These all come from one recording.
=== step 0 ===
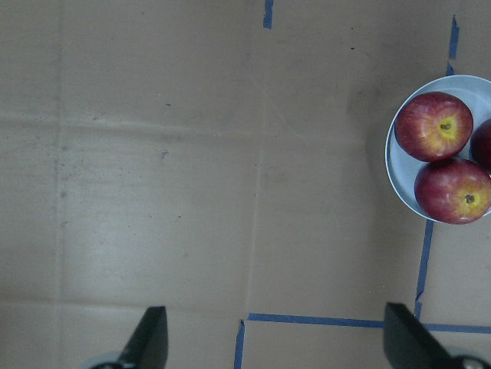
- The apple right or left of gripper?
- right
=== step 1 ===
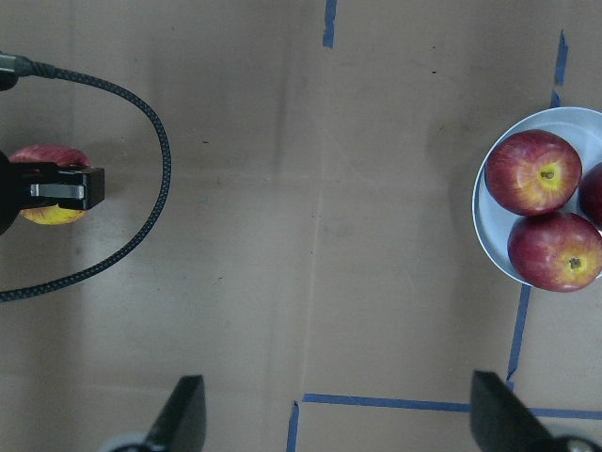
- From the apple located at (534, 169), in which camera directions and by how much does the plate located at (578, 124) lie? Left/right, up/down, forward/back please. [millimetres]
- right: 76 millimetres, up: 52 millimetres, forward: 57 millimetres
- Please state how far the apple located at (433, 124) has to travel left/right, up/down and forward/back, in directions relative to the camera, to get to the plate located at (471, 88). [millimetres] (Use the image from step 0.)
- right: 79 millimetres, up: 55 millimetres, forward: 59 millimetres
